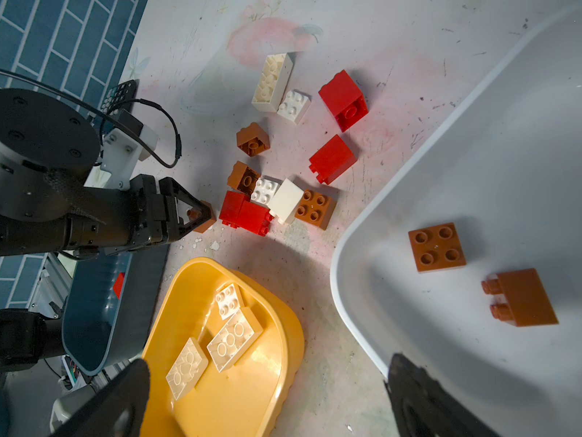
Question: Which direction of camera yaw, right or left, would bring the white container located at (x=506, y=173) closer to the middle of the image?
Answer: right

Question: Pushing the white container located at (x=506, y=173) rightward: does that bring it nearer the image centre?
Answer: no

